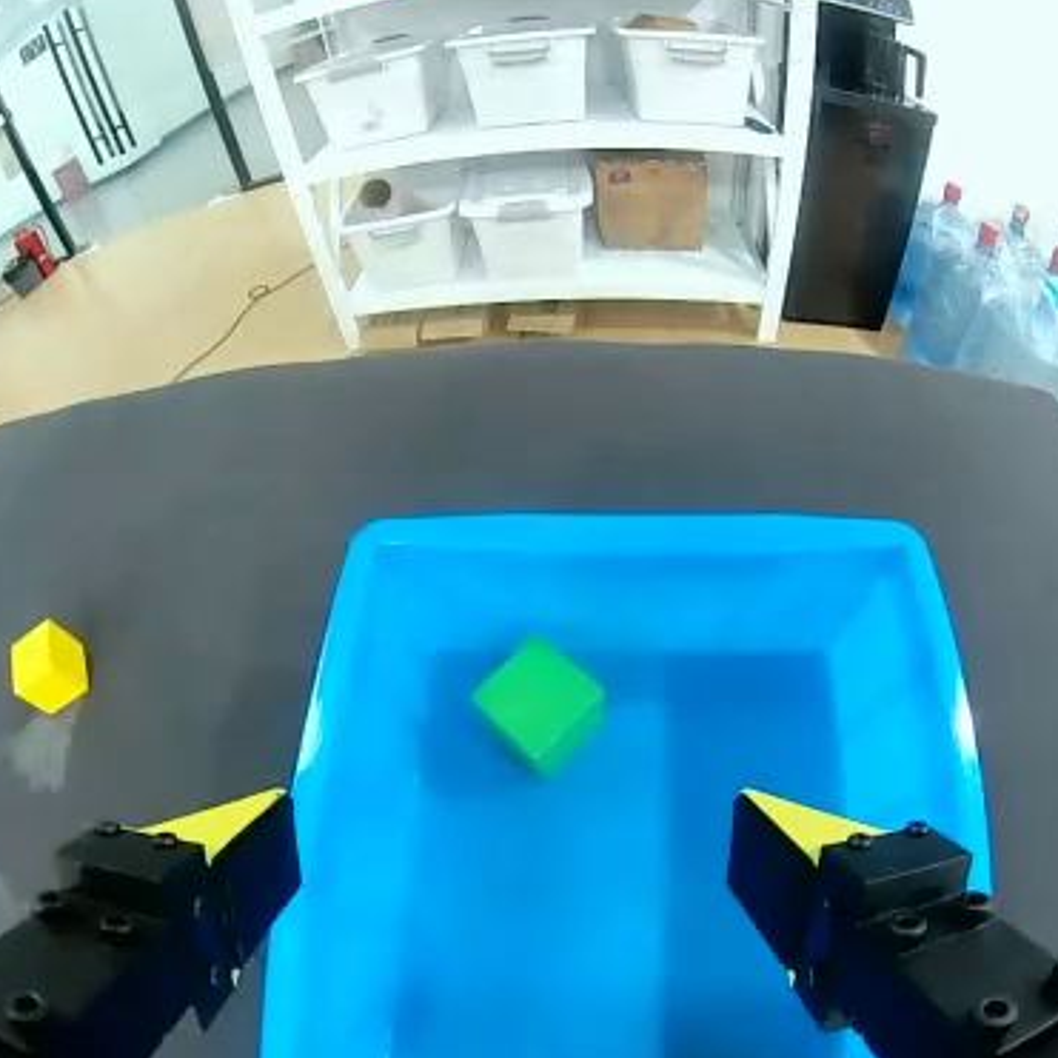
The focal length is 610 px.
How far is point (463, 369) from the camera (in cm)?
31.1
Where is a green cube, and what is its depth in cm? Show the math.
Position in the image: (534, 702)
Edge pixels: (504, 743), (580, 666)
Size in the image = √((580 − 504)² + (743 − 666)²) = 108 px
Real size ≈ 3.4 cm
Distance = focal length × real size ÷ size in the image = 610 × 3.4 ÷ 108 = 19.2 cm
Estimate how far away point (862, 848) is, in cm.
7.9
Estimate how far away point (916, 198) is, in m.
0.979
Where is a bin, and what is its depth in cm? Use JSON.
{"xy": [605, 951], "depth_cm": 16.4}
